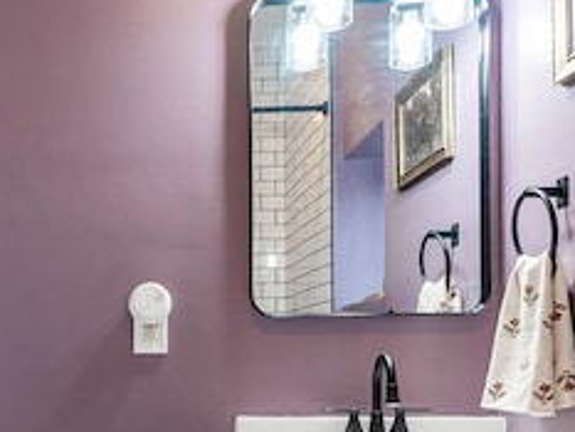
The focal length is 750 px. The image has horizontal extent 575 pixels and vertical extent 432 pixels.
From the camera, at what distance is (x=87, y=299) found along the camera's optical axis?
1.68 m

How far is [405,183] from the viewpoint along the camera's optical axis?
6.17 feet

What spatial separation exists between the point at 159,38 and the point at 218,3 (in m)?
0.16

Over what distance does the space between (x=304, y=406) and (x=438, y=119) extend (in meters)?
0.73

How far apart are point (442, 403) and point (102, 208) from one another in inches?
36.0

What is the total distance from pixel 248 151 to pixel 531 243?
65 centimetres

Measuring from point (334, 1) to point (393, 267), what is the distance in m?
0.60

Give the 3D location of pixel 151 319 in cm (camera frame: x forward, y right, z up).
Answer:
(167, -31, -23)

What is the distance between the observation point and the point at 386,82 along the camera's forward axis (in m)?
1.90

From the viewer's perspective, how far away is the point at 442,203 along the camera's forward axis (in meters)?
1.90

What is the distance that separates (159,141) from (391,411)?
0.83 m

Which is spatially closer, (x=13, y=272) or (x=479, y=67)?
(x=13, y=272)

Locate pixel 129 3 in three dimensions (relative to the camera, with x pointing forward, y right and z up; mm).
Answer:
(1810, -377, 493)

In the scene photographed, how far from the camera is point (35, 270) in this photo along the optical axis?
1.66 metres

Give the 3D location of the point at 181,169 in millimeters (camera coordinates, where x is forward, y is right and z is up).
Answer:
(1777, -252, 108)

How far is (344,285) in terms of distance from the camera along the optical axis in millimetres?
1802

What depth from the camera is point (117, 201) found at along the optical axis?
1732 mm

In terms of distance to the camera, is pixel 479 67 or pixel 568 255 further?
pixel 479 67

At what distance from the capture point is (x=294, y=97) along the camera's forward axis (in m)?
1.85

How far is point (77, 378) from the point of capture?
1.65m
